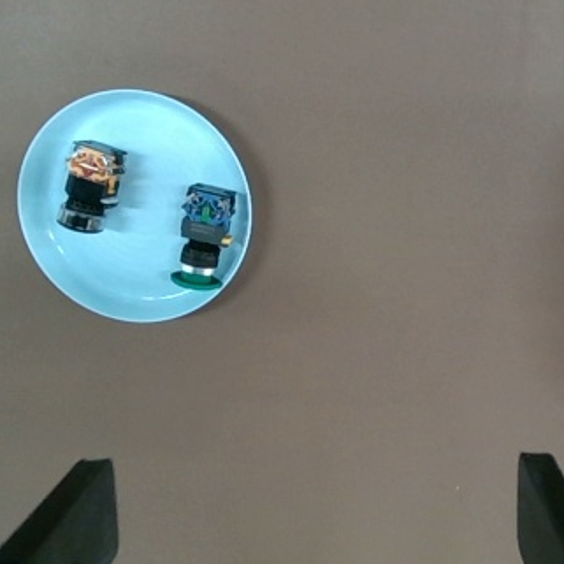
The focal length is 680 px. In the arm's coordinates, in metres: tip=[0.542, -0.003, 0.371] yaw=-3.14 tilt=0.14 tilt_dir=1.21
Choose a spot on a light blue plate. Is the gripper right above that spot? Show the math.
Light blue plate: pixel (118, 269)
Spot straight below the gripper: (374, 186)
Gap right in the image ~ -0.210 m
Gap up in the image ~ -0.067 m
Image right, in the arm's axes = (cos(yaw), sin(yaw)) = (cos(-3.14), sin(-3.14)) = (-1.000, -0.002)
Image up, in the arm's axes = (-sin(yaw), cos(yaw)) = (0.002, -1.000)
Move = gap right * image right + gap up * image up = -0.210 * (-1.000, -0.002) + (-0.067) * (0.002, -1.000) = (0.210, 0.067) m
New position = tip + move = (0.542, -0.003) + (0.210, 0.067) = (0.752, 0.064) m
Length of the move = sqrt(0.210**2 + 0.067**2) = 0.220 m
Lined up (within 0.02 m)? 0.220 >= 0.02, so no
